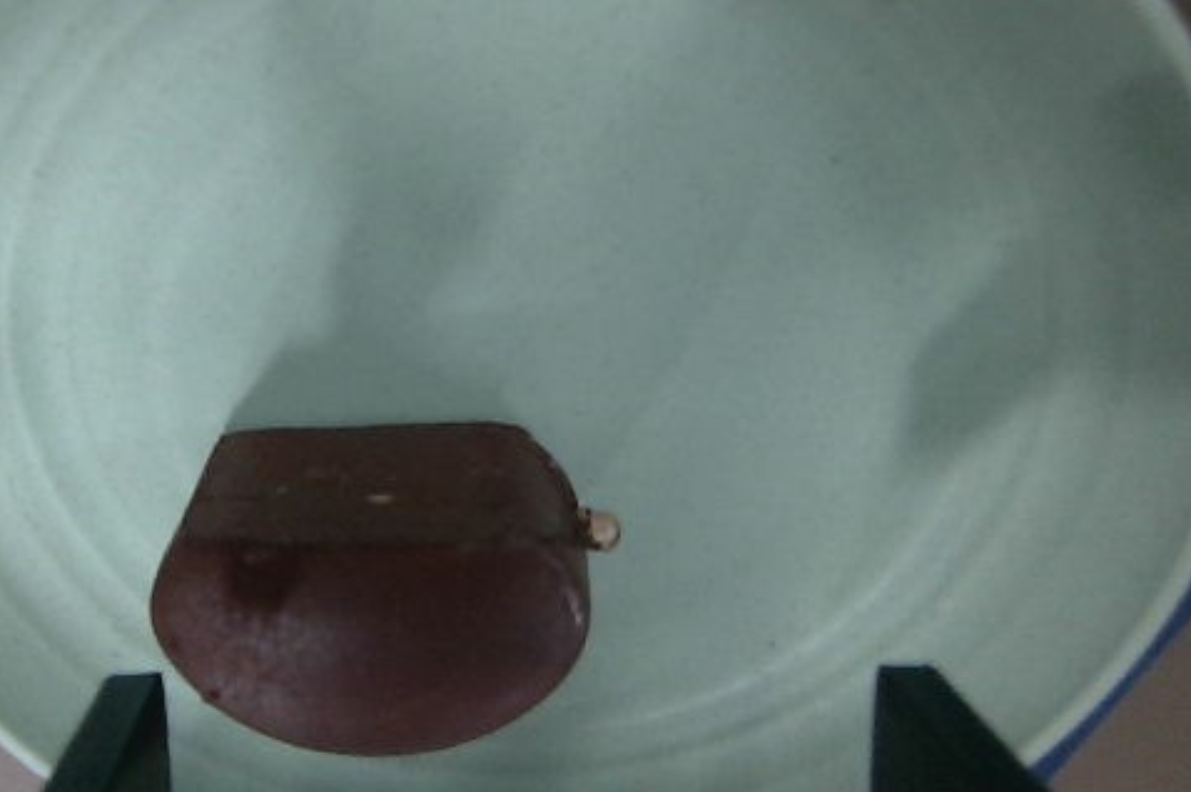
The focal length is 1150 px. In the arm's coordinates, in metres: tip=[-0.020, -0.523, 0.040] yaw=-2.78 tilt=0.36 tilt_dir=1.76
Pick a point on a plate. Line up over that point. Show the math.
Plate: at (611, 73)
Going straight down, the gripper lands at: (512, 696)
Offset right in the picture ≈ 0.011 m
Offset up in the picture ≈ 0.078 m
Picture right, in the arm's axes = (cos(yaw), sin(yaw)) = (cos(-2.78), sin(-2.78)) = (-0.935, -0.354)
Picture up, in the arm's axes = (-sin(yaw), cos(yaw)) = (0.354, -0.935)
Move = offset right × picture right + offset up × picture up = 0.011 × (-0.935, -0.354) + 0.078 × (0.354, -0.935) = (0.017, -0.077) m
Goal = tip + move = (-0.020, -0.523) + (0.017, -0.077) = (-0.003, -0.600) m
Distance to move = √(0.017² + (-0.077)²) = 0.079 m
Lined up already (within 0.02 m)? 0.079 ≥ 0.02, so no
